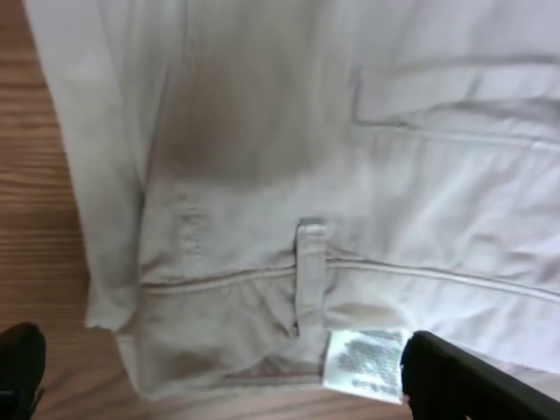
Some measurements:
Operator: If the picture stays fixed, which way must the frame move to put the beige cloth at column 384, row 118 in the centre, right or left?
Robot: Right.
Operator: To drag the beige cloth at column 384, row 118 toward the middle of the image, which side of it do you hold, right or left?
Robot: Left.
